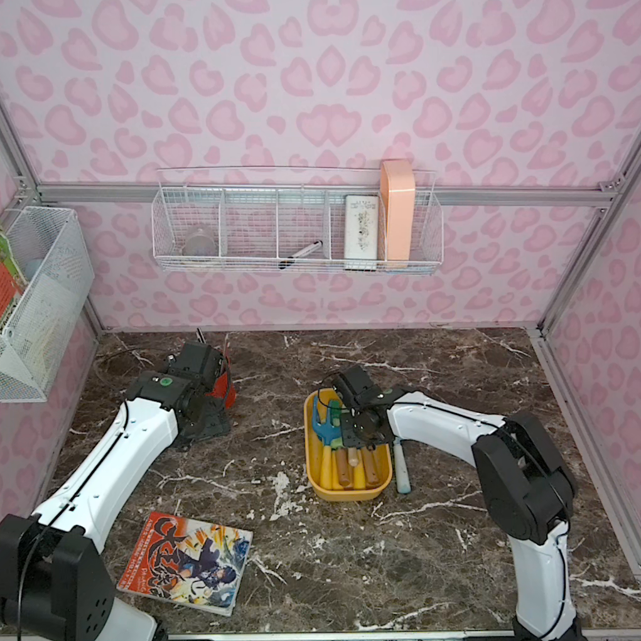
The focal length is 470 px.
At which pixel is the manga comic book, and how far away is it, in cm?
(186, 561), 84.7 cm
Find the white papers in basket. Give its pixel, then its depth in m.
(44, 317), 0.876 m
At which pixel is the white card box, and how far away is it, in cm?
(361, 211), 93.5 cm
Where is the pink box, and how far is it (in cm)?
(397, 179), 83.1 cm
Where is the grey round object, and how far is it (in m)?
(199, 245), 0.990 m
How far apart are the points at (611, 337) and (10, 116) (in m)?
1.293
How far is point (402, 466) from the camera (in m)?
0.960
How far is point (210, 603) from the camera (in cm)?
78.9
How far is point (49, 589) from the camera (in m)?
0.449
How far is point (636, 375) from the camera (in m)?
0.967
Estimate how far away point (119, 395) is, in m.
1.103
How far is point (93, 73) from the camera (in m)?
0.816
